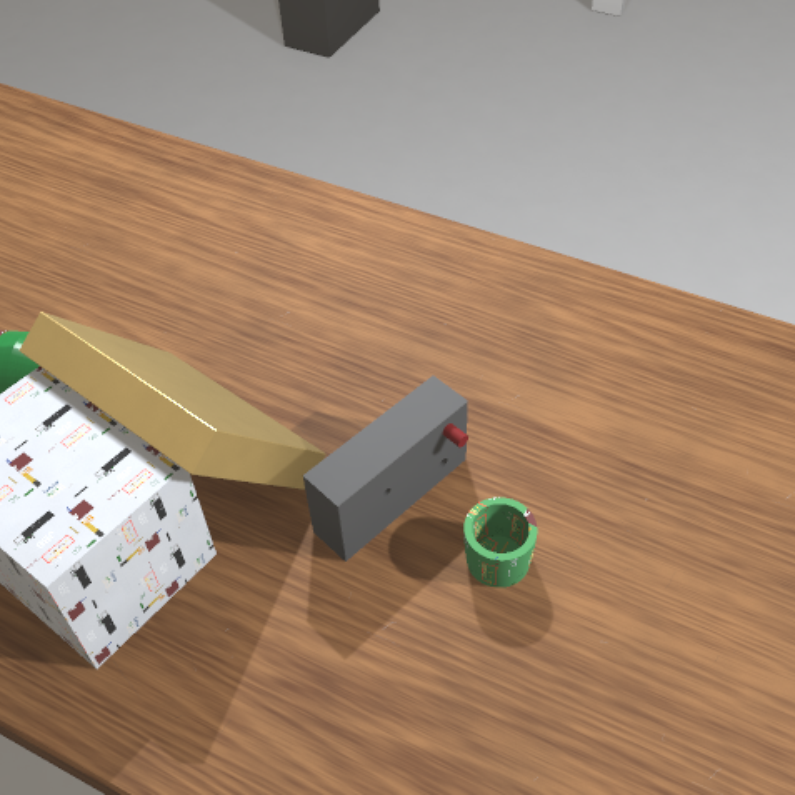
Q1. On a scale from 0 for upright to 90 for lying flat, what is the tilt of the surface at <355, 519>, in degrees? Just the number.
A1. 0

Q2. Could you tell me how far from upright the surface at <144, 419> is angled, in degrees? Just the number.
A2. 54

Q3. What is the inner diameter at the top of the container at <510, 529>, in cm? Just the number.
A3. 3.4

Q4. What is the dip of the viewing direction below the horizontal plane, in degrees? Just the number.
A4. 50

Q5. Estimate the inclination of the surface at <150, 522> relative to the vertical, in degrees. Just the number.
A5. 0

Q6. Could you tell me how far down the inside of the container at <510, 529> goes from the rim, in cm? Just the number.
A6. 3.3

